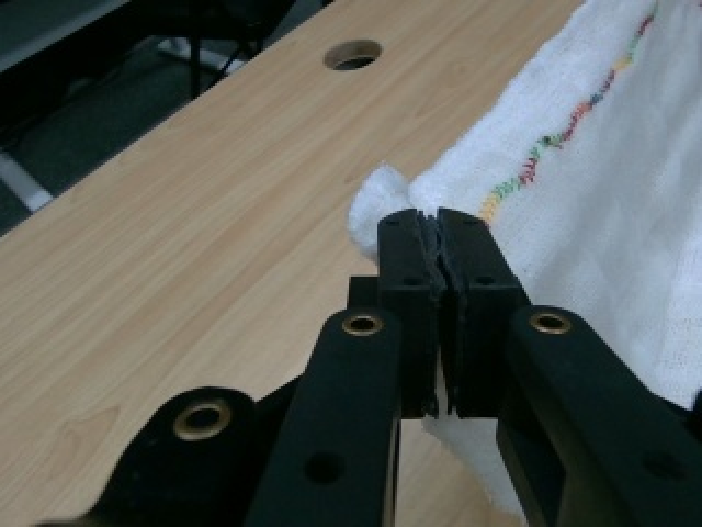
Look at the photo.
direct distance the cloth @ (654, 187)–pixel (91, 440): 0.280 metres
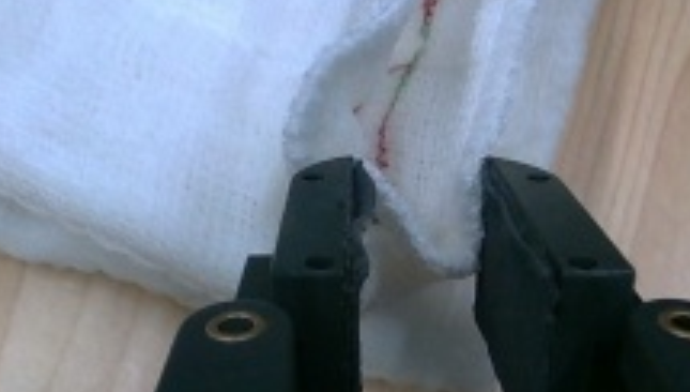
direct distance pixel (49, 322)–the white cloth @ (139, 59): 0.053 metres
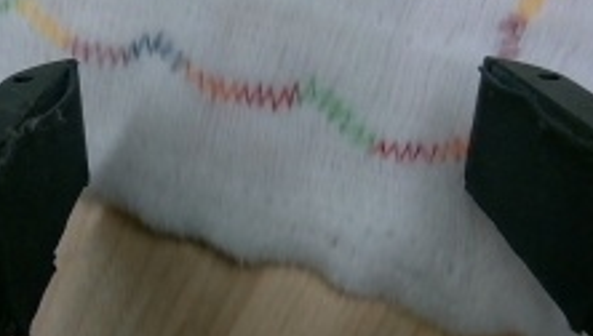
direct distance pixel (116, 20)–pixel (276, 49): 0.035 metres
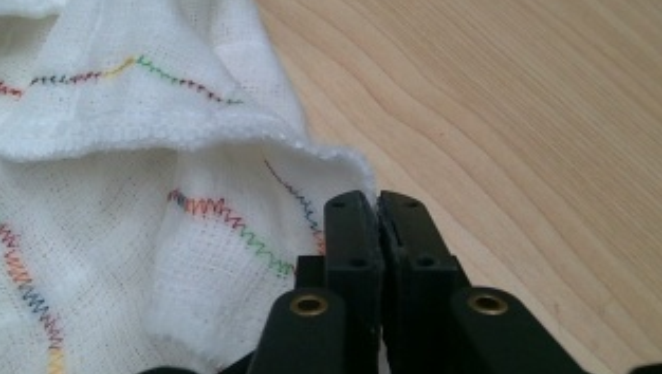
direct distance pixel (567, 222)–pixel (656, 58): 0.122 metres
